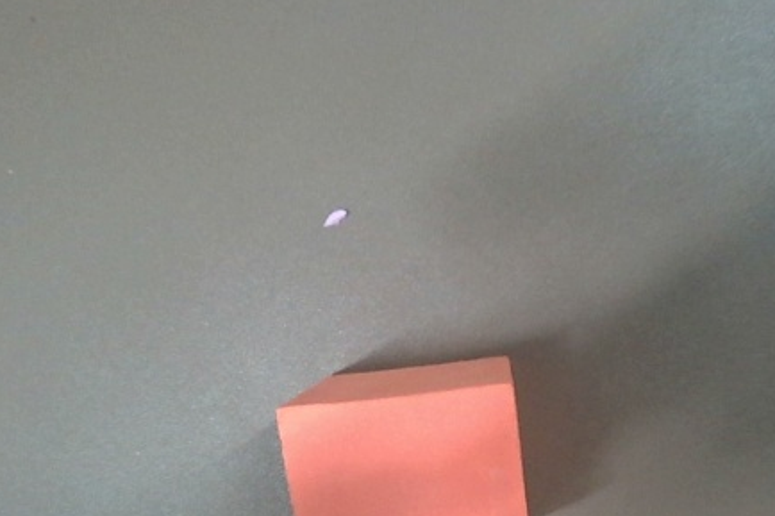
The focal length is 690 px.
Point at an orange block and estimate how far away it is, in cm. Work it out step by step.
Location: (400, 457)
Edge pixels: (294, 503), (523, 477)
Size in pixels = sqrt((523 - 294)^2 + (503 - 477)^2) = 230 px
Physical size ≈ 6.1 cm
Depth = focal length * physical size / size in pixels = 690 * 6.1 / 230 = 18.3 cm
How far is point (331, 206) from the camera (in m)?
0.233
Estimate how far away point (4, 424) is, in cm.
24.8
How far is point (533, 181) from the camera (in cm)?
22.9
